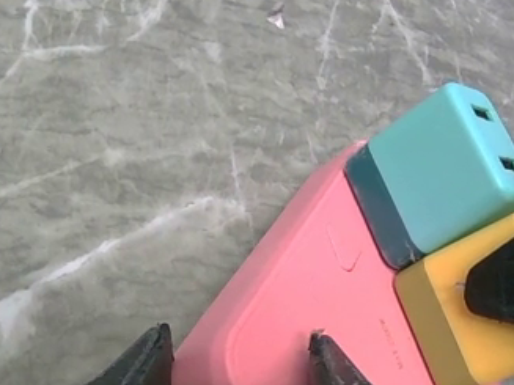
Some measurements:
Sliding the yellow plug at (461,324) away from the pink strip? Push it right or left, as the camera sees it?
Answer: Right.
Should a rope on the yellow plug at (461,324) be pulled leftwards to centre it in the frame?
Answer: Yes.
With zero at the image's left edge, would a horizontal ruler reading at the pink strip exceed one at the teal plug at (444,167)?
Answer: No.
